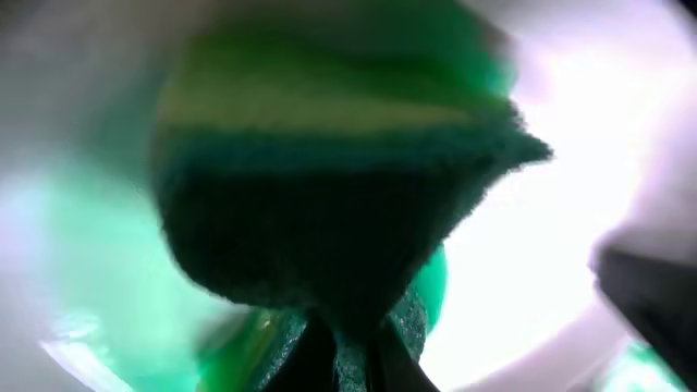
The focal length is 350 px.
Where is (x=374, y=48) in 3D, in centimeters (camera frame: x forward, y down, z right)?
(6.8, -2.9, 0.5)

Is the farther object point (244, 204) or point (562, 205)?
point (562, 205)

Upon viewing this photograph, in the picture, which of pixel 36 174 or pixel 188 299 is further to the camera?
pixel 188 299

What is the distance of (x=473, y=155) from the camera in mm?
77

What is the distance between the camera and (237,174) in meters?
0.072

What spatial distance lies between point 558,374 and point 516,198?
11.5cm

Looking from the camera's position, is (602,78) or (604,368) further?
(604,368)

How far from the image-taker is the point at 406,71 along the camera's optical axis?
0.235 ft

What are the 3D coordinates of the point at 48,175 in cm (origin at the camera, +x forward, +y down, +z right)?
(6.9, -0.4, -5.9)

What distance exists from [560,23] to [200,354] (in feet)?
0.422

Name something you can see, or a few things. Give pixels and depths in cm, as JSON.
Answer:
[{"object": "green-and-yellow sponge", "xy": [326, 186], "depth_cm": 7.2}, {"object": "white plate", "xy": [566, 218], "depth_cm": 10.3}]

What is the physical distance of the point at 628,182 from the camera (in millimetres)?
98

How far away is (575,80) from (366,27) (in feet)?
0.160

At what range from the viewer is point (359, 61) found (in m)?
0.069

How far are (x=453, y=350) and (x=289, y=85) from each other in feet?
0.383

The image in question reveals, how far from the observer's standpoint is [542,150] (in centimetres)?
8.7

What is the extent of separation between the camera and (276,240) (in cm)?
7.7

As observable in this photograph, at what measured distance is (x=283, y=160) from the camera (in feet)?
0.231
